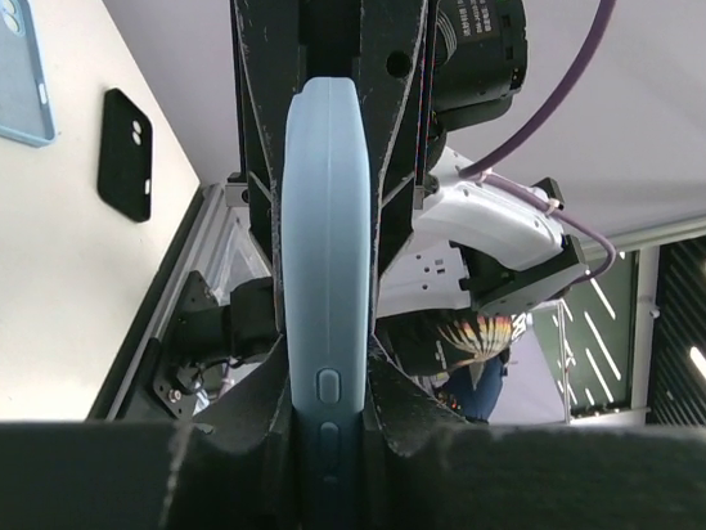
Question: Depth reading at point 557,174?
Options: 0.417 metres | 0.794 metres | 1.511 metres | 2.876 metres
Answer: 0.794 metres

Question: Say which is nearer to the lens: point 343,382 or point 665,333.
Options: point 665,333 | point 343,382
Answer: point 343,382

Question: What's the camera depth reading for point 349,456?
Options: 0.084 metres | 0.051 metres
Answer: 0.084 metres

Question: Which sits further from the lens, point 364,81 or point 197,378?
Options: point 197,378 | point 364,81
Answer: point 197,378

